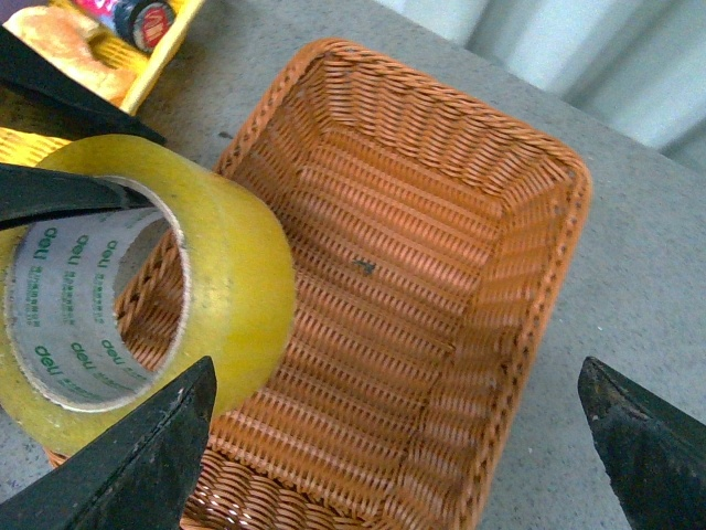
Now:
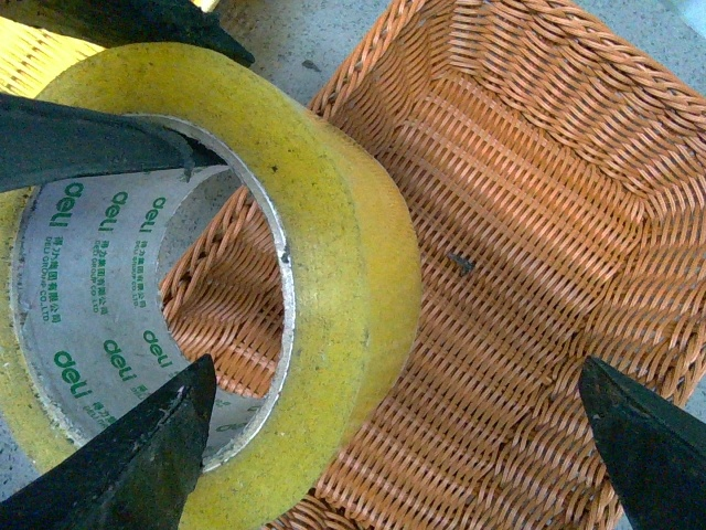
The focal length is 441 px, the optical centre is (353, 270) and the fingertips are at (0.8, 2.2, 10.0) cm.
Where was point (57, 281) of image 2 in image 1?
[38, 298]
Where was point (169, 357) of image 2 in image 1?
[122, 358]
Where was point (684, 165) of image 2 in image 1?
[516, 167]
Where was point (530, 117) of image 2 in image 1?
[401, 150]
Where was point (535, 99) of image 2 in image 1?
[401, 136]
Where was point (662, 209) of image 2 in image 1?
[513, 202]
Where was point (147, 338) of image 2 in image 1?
[105, 344]
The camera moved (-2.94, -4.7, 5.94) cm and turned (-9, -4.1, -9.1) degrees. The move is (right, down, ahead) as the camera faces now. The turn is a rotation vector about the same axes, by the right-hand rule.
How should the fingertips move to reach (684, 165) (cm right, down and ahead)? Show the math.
Match in image 1: (516, 167)
Lens distortion: small
Corrected for the turn = (516, 167) rotated by (9, 4.1, 9.1) degrees = (583, 119)
Parallax in x = 583 - 684 = -101 px
Pixels from centre = 583 - 353 = 230 px
Depth = (focal length * move right - pixels from centre * move ahead) / parallax = (441 * (-2.94) - 230 * 5.94) / (-101) = (-1296.54 - 1366.2) / (-101) = -2662.74 / (-101) = 26.4 cm
Right of the camera ≈ 20.1 cm
Down from the camera ≈ -6.4 cm
Offset = (right, down, depth) - fingertips = (20.1, -6.4, 26.4) - (0.8, 2.2, 10.0) = (19.3, -8.6, 16.4) cm
Between the fingers? no
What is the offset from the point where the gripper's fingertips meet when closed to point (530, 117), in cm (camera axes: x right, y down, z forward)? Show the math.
Match in image 1: (401, 150)
Lens distortion: small
Corrected for the turn = (401, 150) rotated by (9, 4.1, 9.1) degrees = (462, 82)
Parallax in x = 462 - 530 = -68 px
Pixels from centre = 462 - 353 = 109 px
Depth = (focal length * move right - pixels from centre * move ahead) / parallax = (441 * (-2.94) - 109 * 5.94) / (-68) = (-1296.54 - 647.46) / (-68) = -1944 / (-68) = 28.6 cm
Right of the camera = (x - centre x) * depth / focal length = (530 - 353) * 28.6 / 441 = 11.5 cm
Down from the camera = (y - centre y) * depth / focal length = (117 - 270) * 28.6 / 441 = -9.9 cm
Offset = (right, down, depth) - fingertips = (11.5, -9.9, 28.6) - (0.8, 2.2, 10.0) = (10.7, -12.1, 18.6) cm
Between the fingers? no
